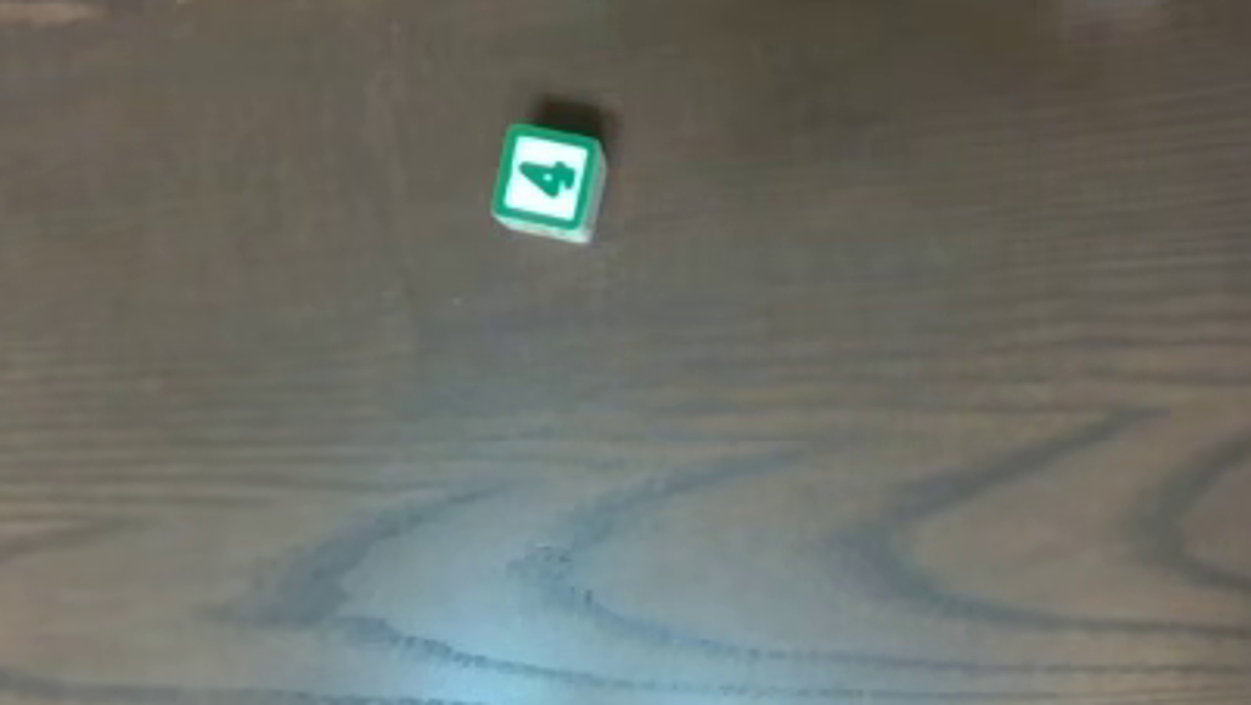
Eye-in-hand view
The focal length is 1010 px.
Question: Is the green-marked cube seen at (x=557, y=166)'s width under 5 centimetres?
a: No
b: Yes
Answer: b: Yes

